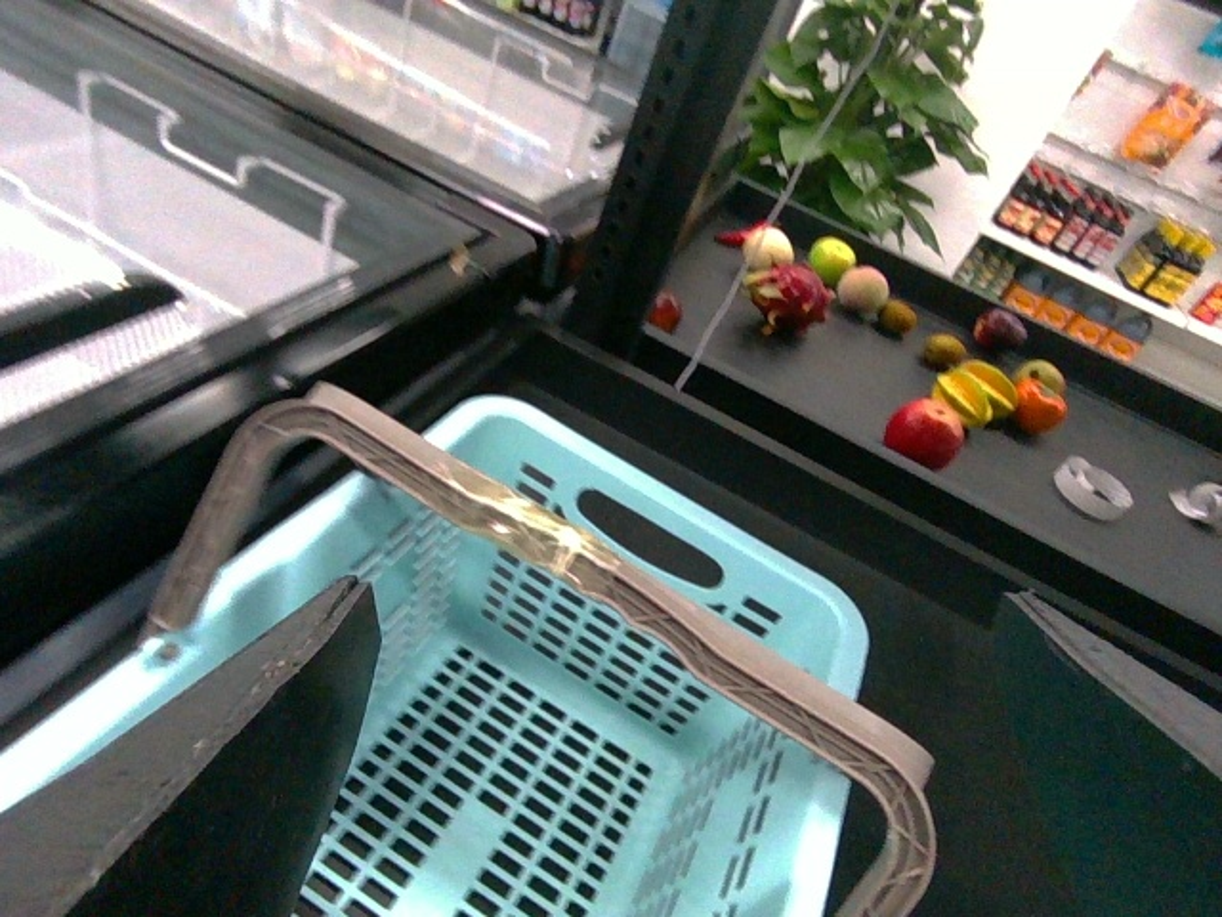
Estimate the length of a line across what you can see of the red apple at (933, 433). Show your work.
Physical size ≈ 9.3 cm
Edges: (896, 415), (960, 447)
Size in pixels = sqrt((960 - 896)^2 + (447 - 415)^2) = 72 px
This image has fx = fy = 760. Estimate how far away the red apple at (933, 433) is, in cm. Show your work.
Distance from the camera = focal length * physical size / size in pixels = 760 * 9.3 / 72 = 98.2 cm
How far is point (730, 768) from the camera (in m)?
0.480
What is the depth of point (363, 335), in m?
0.589
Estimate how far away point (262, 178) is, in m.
0.842
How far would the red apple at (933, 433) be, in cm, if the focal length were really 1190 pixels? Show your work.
Distance from the camera = focal length * physical size / size in pixels = 1190 * 9.3 / 72 = 153.7 cm
